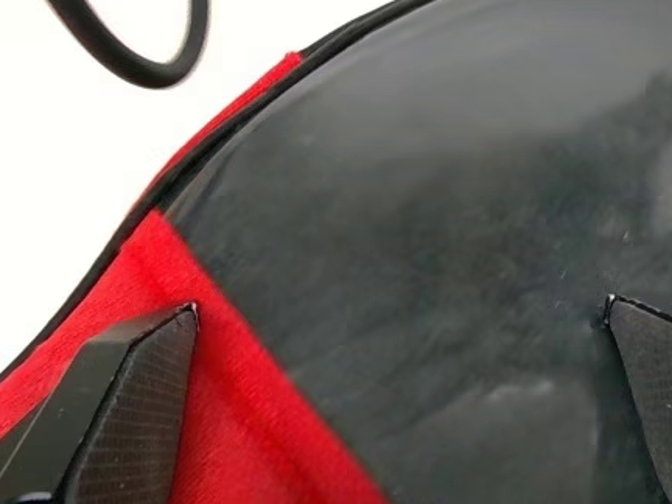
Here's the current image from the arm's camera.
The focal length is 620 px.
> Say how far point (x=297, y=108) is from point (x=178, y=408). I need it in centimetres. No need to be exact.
Roughly 7 centimetres in a straight line.
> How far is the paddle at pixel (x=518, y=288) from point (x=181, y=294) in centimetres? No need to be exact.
Somewhere around 6 centimetres.
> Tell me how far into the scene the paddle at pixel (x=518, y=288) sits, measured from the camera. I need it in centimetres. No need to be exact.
Looks like 11 centimetres.
